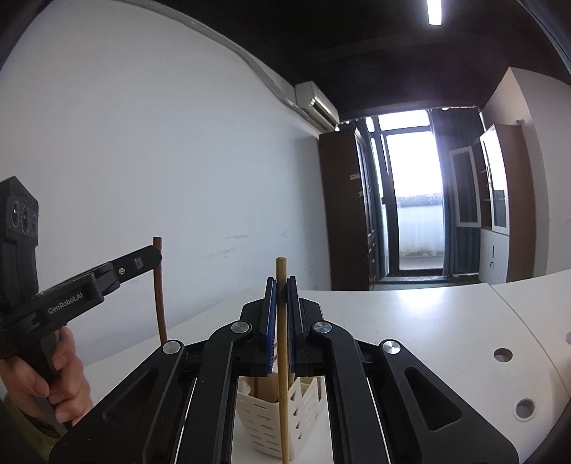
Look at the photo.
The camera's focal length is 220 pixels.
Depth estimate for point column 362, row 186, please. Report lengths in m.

2.10 m

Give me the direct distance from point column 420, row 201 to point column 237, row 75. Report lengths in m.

2.84 m

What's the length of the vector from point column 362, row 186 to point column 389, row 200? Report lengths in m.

1.13 m

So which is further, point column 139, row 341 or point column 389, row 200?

point column 389, row 200

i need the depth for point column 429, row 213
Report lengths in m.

2.69 m

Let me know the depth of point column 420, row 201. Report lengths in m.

2.74 m

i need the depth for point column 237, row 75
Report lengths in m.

1.17 m

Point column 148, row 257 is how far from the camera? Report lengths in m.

0.14 m

